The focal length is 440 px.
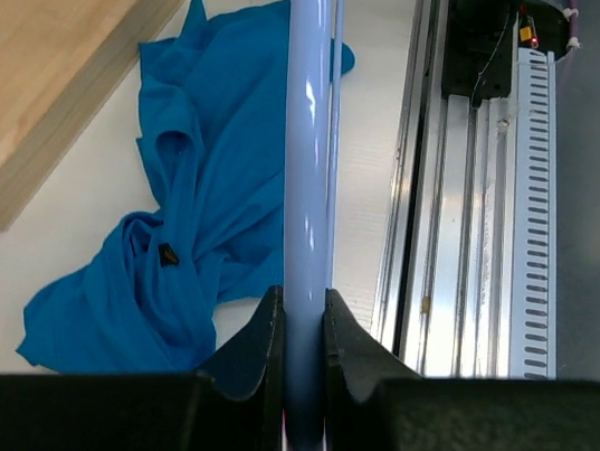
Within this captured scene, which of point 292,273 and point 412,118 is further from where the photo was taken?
point 412,118

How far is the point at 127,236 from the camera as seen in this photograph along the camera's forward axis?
347 millimetres

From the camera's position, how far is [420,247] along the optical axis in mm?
398

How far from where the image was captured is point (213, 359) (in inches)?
3.33

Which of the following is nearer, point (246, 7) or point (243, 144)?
point (243, 144)

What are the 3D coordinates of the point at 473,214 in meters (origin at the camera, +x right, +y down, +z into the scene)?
(0.164, -0.011, 0.407)

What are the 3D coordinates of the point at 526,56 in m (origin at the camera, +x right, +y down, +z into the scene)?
(0.248, -0.184, 0.471)

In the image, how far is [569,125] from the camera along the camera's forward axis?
17.26 inches

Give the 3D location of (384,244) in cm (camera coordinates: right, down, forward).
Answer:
(7.9, 1.8, 40.0)

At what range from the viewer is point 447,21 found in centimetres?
48.7

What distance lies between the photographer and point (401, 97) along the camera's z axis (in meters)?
0.46

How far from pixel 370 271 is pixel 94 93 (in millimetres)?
325

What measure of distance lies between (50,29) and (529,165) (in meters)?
0.53

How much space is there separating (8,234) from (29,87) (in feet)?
0.53

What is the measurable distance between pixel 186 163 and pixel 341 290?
0.555 ft

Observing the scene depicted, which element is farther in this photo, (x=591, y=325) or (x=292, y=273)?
(x=591, y=325)

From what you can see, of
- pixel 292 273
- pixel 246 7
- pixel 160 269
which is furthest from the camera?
pixel 246 7

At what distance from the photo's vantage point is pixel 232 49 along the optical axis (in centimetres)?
40.3

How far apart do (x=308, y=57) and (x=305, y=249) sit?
0.160 feet

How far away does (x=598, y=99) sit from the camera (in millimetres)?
449

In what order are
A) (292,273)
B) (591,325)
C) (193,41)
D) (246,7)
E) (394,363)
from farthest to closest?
1. (246,7)
2. (193,41)
3. (591,325)
4. (292,273)
5. (394,363)

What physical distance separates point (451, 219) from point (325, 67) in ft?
1.06

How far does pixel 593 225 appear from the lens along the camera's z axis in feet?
1.31
